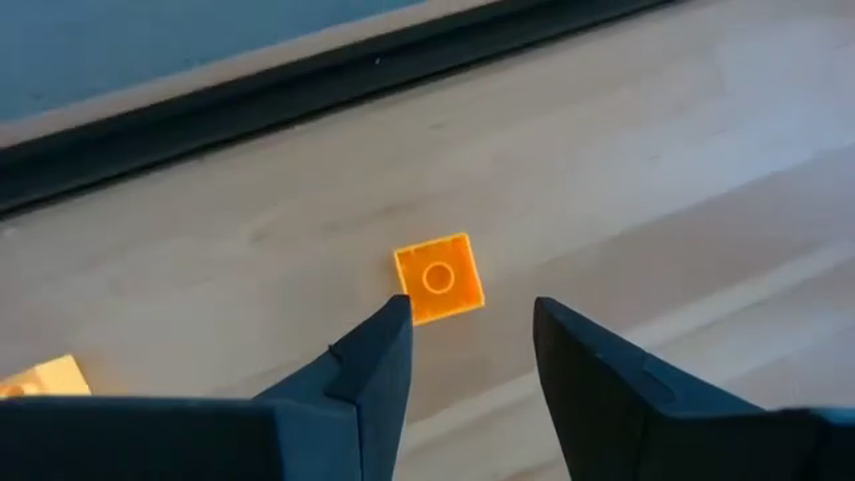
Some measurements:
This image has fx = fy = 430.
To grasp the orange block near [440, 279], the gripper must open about 0.035 meters.
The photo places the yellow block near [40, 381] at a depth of 0.159 meters.
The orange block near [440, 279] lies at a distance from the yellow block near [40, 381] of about 0.157 meters.
